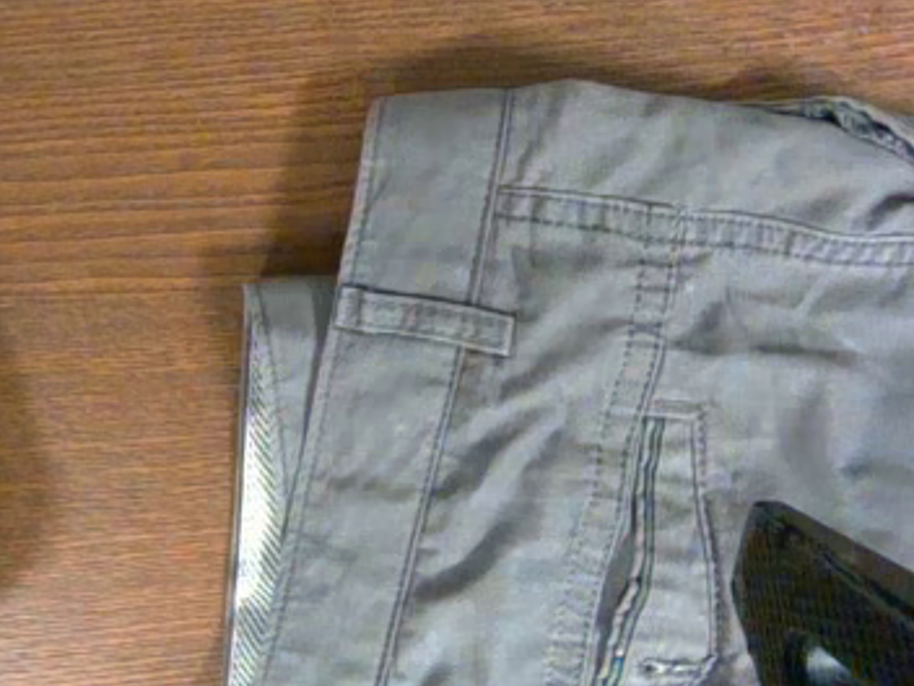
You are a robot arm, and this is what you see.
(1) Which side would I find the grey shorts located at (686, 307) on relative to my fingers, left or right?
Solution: The grey shorts located at (686, 307)? right.
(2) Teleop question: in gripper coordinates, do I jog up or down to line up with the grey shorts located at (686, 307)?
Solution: Move the gripper down.
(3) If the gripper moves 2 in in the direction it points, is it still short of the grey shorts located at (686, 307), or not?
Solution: Yes
